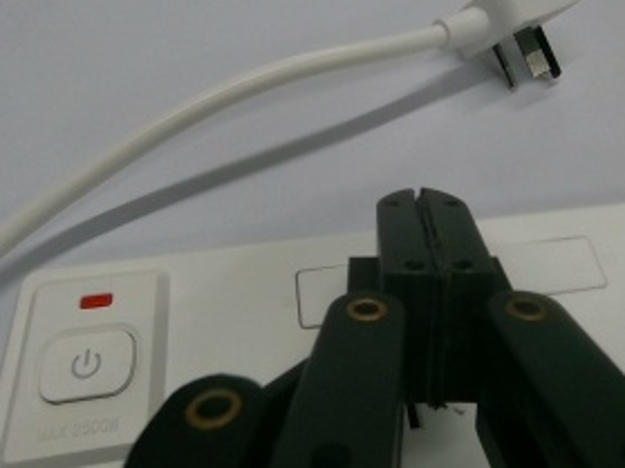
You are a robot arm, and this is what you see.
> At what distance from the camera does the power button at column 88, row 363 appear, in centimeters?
9.8 centimeters
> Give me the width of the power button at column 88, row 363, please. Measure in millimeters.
18 millimeters
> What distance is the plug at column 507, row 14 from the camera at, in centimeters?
15.9 centimeters
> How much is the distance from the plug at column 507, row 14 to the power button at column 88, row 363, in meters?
0.152 meters
